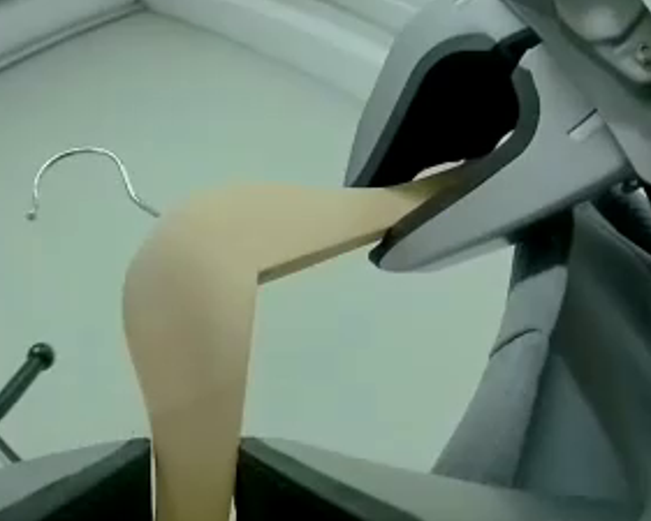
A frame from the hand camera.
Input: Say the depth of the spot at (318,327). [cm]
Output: 77.5
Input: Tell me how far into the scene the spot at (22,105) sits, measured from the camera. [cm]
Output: 78.1
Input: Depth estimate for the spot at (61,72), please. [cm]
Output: 92.5
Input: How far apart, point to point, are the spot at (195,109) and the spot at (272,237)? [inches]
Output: 43.8
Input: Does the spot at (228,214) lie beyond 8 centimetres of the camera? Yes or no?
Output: yes
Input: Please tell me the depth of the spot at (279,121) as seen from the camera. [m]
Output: 1.160
